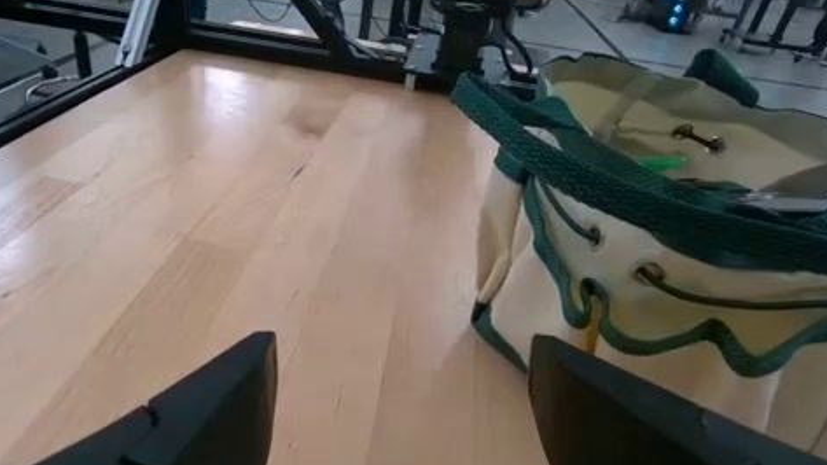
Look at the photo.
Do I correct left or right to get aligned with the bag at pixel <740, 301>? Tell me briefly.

The bag at pixel <740, 301>? right.

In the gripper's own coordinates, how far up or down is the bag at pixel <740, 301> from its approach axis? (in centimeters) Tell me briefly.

The gripper should go 2.0 centimetres down.

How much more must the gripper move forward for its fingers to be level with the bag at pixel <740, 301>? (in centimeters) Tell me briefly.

About 7.1 centimetres along the axis.

